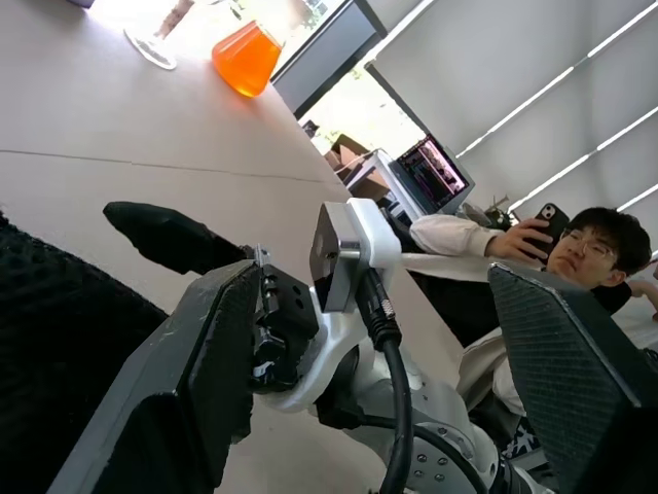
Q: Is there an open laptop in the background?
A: Yes, there is.
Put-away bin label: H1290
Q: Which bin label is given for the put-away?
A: Bin H1290
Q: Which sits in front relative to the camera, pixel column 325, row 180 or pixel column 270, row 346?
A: Pixel column 270, row 346.
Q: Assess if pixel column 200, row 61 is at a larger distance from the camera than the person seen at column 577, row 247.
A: No.
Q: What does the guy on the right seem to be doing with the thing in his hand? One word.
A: Filming
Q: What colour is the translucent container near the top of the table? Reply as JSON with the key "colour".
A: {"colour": "orange"}
